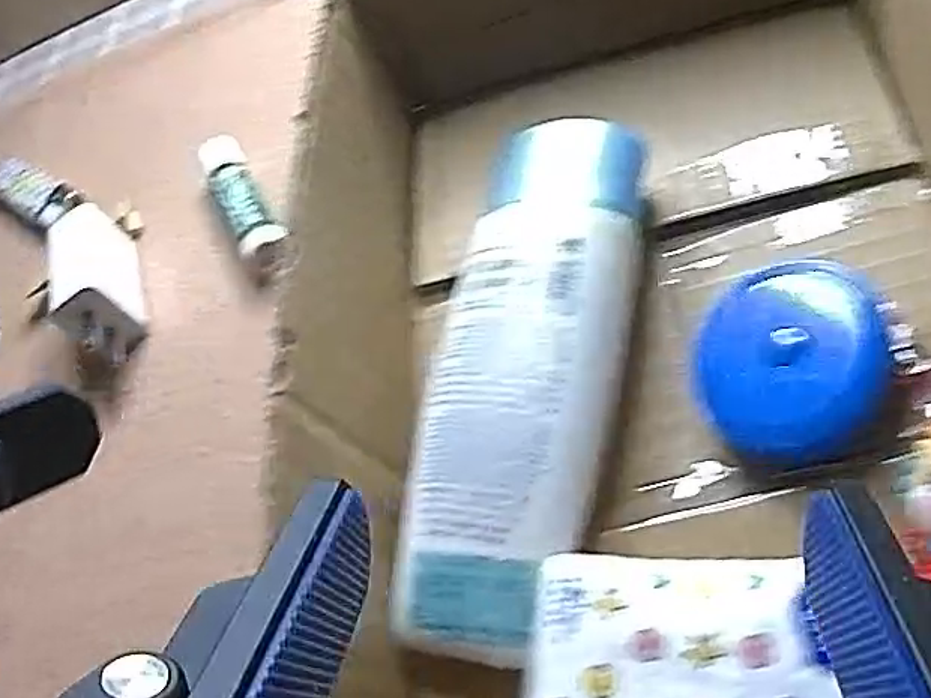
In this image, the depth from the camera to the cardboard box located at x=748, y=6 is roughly 299 millimeters.
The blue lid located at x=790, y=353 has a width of 47 millimeters.
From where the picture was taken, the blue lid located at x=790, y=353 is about 212 millimeters away.
